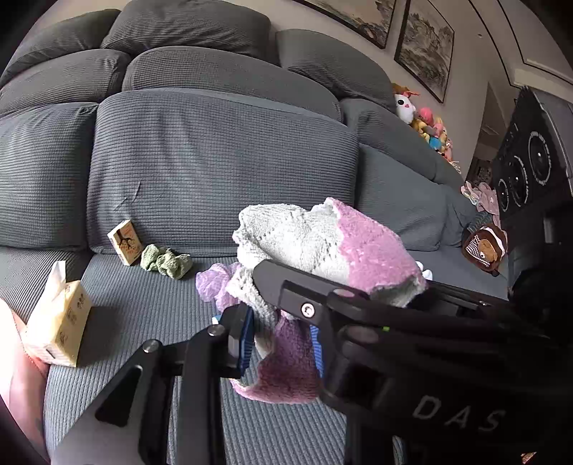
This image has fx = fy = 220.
camera-to-point at (102, 276) distance (mm):
281
the point at (227, 364) depth (from camera) (mm):
66
the point at (322, 179) camera depth (mm):
482
camera depth of the point at (125, 134) (mm):
294
depth reading for the point at (115, 268) (mm):
310
the point at (176, 140) vs the point at (324, 190) closest:
point at (176, 140)
